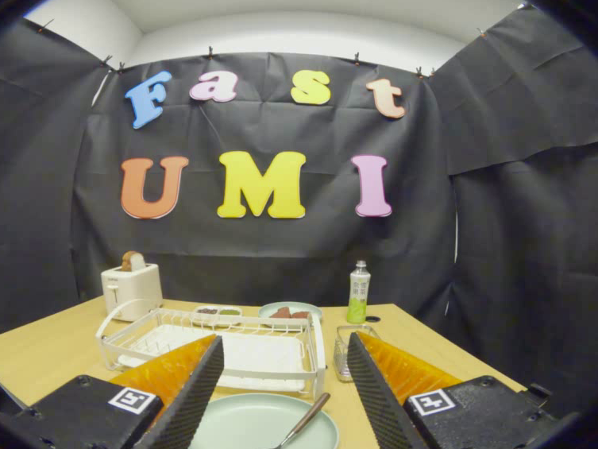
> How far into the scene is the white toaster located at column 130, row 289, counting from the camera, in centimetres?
58 cm
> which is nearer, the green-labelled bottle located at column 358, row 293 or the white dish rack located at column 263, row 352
The white dish rack
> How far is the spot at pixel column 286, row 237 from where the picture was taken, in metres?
1.01 m
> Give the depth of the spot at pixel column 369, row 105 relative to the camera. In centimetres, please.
111 cm
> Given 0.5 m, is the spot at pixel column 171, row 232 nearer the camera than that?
No
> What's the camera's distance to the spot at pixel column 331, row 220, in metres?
1.03 m
